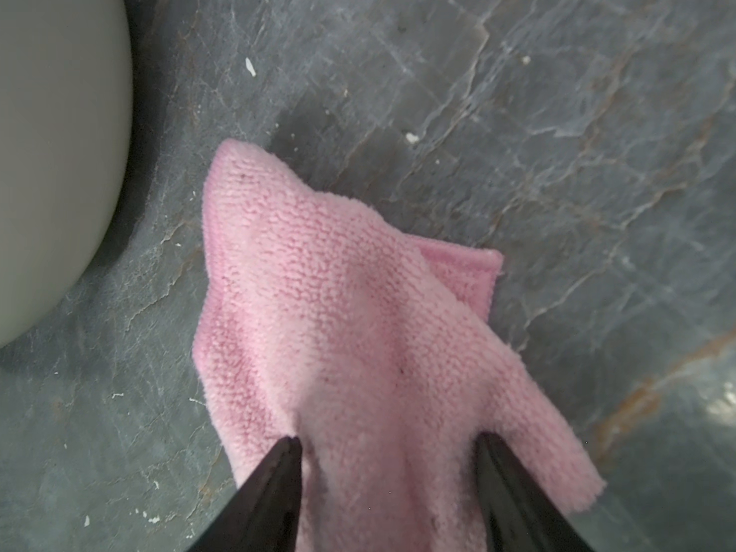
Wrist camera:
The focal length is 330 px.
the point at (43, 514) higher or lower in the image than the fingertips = lower
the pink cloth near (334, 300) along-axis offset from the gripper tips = 1.9 cm
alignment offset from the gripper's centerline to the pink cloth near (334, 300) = 1.7 cm left, 3.6 cm up
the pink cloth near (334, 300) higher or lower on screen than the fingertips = higher
